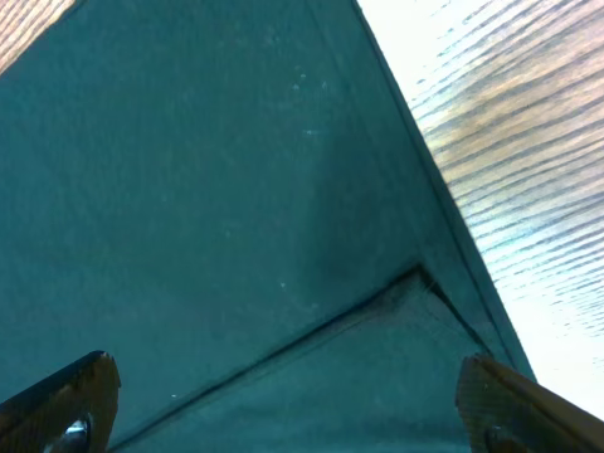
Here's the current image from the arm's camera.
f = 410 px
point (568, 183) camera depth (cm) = 18.8
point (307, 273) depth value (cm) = 23.7
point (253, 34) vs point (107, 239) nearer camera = point (253, 34)
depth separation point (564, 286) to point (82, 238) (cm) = 6.6
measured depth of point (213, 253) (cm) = 24.8
